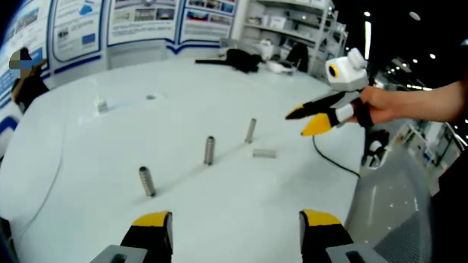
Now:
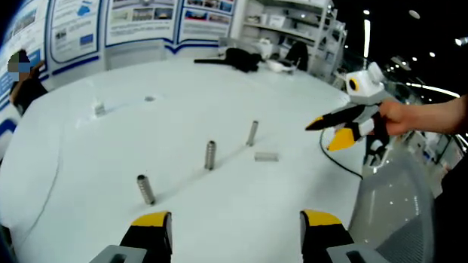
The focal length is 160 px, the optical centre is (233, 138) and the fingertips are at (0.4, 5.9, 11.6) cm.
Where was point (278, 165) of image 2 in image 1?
[276, 162]
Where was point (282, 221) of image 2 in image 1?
[281, 220]
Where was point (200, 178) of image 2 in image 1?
[200, 173]
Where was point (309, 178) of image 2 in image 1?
[306, 176]
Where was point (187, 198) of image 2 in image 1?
[187, 193]
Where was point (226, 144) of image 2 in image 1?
[225, 140]
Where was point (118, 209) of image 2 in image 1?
[119, 201]
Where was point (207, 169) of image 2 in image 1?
[206, 164]
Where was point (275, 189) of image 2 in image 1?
[272, 185]
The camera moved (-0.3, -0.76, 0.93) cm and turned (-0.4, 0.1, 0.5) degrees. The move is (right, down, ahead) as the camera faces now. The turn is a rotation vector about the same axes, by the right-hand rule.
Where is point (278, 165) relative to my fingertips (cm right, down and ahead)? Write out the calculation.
Same point in image 1: (276, 162)
Lens distortion: small
Without the rotation = (276, 162) rotated by (0.4, -0.1, -0.5) degrees = (276, 160)
Shift in y = 160 − 165 = -5 px, too small to triangulate
Depth ≈ 31.4 cm
Right of the camera ≈ 9.2 cm
Down from the camera ≈ 5.4 cm
From the fingertips = (right, down, depth) − fingertips = (9.2, 5.4, 31.4) − (0.4, 5.9, 11.6) = (8.8, -0.5, 19.8) cm
Between the fingers? no
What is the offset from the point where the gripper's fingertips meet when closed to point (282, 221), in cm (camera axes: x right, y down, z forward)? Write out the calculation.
Same point in image 1: (281, 220)
Lens distortion: too large to triangulate
Depth ≈ 21.3 cm
Right of the camera ≈ 7.5 cm
Down from the camera ≈ 12.8 cm
From the fingertips = (right, down, depth) − fingertips = (7.5, 12.8, 21.3) − (0.4, 5.9, 11.6) = (7.1, 6.9, 9.7) cm
Between the fingers? no
